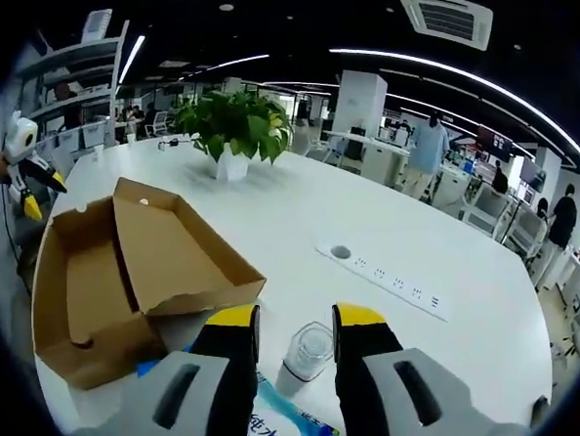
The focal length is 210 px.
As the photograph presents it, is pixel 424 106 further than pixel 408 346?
Yes

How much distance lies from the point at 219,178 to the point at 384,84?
5.735m

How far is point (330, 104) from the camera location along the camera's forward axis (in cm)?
515.1

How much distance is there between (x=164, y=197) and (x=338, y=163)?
13.287 ft

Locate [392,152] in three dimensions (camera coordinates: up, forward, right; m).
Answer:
(0.931, 2.590, 1.459)

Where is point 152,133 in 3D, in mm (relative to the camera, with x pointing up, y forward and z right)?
(2103, 4016, -3466)

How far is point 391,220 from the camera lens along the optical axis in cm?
54.4

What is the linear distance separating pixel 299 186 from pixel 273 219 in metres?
0.240

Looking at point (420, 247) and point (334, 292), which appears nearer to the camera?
point (334, 292)

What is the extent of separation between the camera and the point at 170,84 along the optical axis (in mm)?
4709

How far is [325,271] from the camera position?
342mm

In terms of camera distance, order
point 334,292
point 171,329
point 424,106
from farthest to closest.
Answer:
point 424,106 > point 334,292 > point 171,329

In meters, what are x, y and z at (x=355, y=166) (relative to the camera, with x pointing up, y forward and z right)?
(1.092, 4.133, 1.399)

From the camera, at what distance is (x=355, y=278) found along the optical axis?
0.332 m

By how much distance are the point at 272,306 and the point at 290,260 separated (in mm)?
104

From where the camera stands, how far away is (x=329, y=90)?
16.559 ft

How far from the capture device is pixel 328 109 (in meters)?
5.223

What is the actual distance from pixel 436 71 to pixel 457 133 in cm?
250.7

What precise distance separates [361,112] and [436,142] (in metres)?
3.285

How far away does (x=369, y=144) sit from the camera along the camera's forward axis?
2.739 metres

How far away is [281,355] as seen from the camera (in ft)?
0.664

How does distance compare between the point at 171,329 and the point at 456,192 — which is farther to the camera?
the point at 456,192

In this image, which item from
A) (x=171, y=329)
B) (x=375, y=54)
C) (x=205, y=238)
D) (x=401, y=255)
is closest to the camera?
(x=171, y=329)
